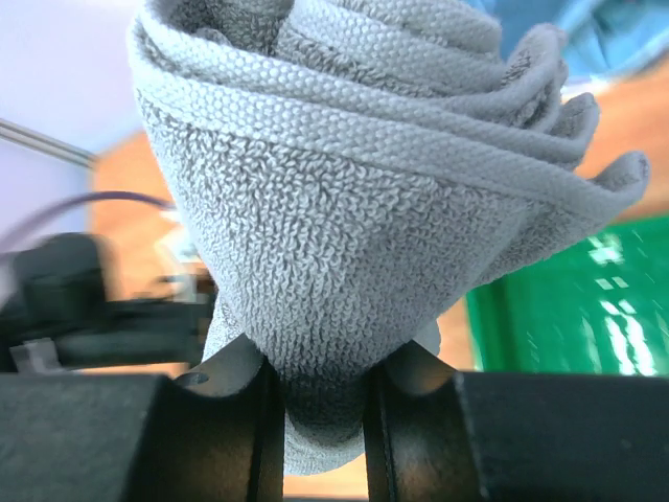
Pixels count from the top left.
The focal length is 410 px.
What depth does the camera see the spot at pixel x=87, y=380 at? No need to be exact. 3 cm.
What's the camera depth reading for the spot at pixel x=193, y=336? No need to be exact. 35 cm.
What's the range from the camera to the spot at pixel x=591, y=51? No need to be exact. 45 cm.
